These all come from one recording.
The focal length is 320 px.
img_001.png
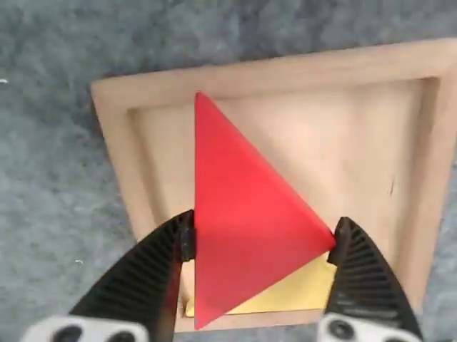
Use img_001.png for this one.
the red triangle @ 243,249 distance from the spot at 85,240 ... 0.074 meters.
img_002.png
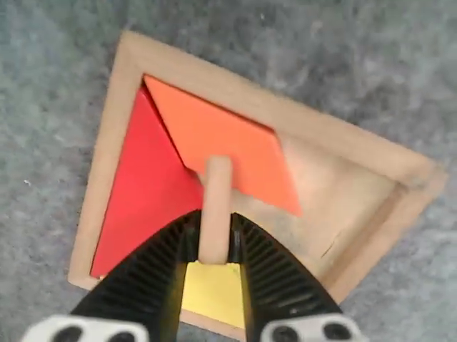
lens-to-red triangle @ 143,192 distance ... 0.127 meters.
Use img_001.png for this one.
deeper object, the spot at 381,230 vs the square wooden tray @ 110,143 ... The spot at 381,230.
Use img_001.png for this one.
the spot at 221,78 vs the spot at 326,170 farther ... The spot at 326,170.
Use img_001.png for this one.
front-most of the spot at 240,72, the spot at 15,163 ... The spot at 240,72.
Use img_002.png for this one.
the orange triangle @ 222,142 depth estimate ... 0.115 meters.
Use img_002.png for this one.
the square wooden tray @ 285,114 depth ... 0.108 meters.
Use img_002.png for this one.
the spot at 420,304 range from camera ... 0.161 meters.
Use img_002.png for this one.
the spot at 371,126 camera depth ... 0.118 meters.
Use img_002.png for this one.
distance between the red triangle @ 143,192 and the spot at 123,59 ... 0.050 meters.
